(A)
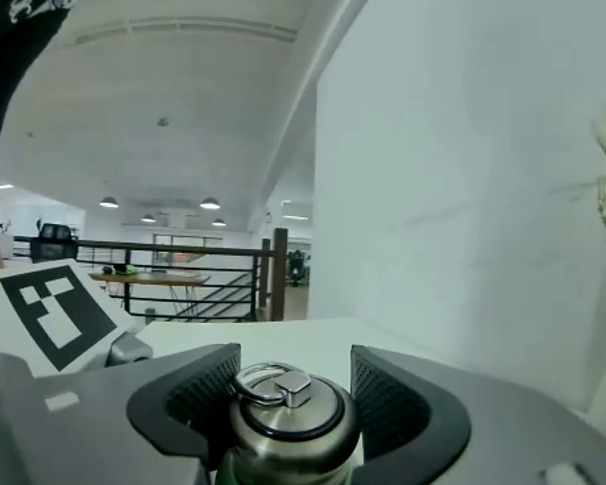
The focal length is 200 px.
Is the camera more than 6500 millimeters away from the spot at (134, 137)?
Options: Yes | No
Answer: No
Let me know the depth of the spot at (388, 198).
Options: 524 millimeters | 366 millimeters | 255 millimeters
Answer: 524 millimeters
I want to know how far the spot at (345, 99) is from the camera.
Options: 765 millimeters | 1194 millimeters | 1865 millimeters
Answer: 765 millimeters
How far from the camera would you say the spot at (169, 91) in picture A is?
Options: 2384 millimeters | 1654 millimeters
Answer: 2384 millimeters
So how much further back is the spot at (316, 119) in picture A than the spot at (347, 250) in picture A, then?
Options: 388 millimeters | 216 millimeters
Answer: 388 millimeters
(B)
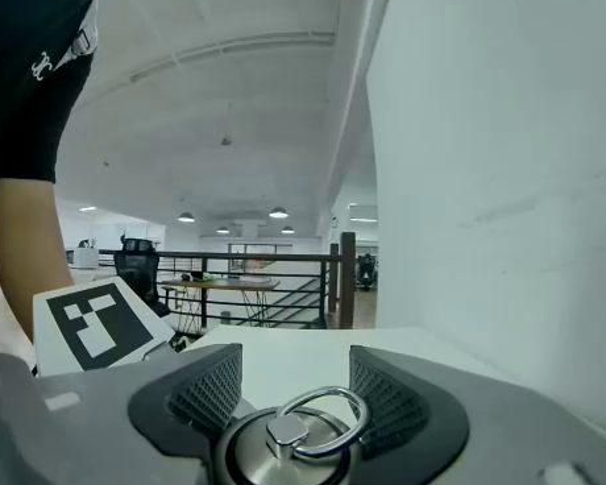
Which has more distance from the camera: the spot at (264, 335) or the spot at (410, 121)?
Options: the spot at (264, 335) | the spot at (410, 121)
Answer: the spot at (410, 121)
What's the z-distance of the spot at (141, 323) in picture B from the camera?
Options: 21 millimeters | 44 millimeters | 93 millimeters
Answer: 93 millimeters
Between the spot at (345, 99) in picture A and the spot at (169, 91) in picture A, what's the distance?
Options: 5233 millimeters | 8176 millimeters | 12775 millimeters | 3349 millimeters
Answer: 3349 millimeters
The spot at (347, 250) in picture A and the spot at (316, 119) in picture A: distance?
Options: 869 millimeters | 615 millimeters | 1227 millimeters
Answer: 869 millimeters
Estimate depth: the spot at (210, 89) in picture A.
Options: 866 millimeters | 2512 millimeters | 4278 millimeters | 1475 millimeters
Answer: 2512 millimeters
